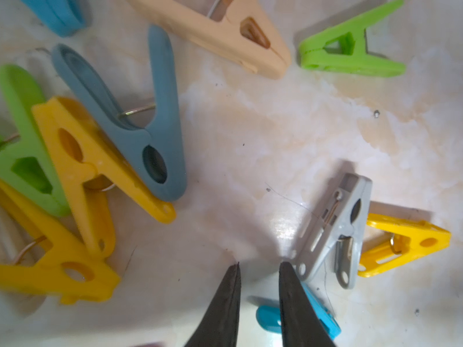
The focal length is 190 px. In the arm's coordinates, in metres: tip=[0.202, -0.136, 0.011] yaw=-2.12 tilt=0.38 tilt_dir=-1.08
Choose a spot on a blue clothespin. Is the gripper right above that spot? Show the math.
Blue clothespin: pixel (138, 142)
Where the gripper would land: (255, 274)
Offset right in the picture ≈ -0.043 m
Offset up in the picture ≈ 0.062 m
Picture right, in the arm's axes = (cos(yaw), sin(yaw)) = (cos(-2.12), sin(-2.12)) = (-0.522, -0.853)
Picture up, in the arm's axes = (-sin(yaw), cos(yaw)) = (0.853, -0.522)
Move = offset right × picture right + offset up × picture up = -0.043 × (-0.522, -0.853) + 0.062 × (0.853, -0.522) = (0.075, 0.004) m
New position = tip + move = (0.202, -0.136) + (0.075, 0.004) = (0.277, -0.132) m
Distance to move = √(0.075² + 0.004²) = 0.075 m
Lined up (within 0.02 m)? 0.075 ≥ 0.02, so no
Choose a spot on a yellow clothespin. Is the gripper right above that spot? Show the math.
Yellow clothespin: pixel (92, 168)
Where the gripper would land: (255, 274)
Offset right in the picture ≈ -0.058 m
Offset up in the picture ≈ 0.054 m
Picture right, in the arm's axes = (cos(yaw), sin(yaw)) = (cos(-2.12), sin(-2.12)) = (-0.522, -0.853)
Picture up, in the arm's axes = (-sin(yaw), cos(yaw)) = (0.853, -0.522)
Move = offset right × picture right + offset up × picture up = -0.058 × (-0.522, -0.853) + 0.054 × (0.853, -0.522) = (0.076, 0.021) m
New position = tip + move = (0.202, -0.136) + (0.076, 0.021) = (0.278, -0.115) m
Distance to move = √(0.076² + 0.021²) = 0.079 m
Lined up (within 0.02 m)? 0.079 ≥ 0.02, so no
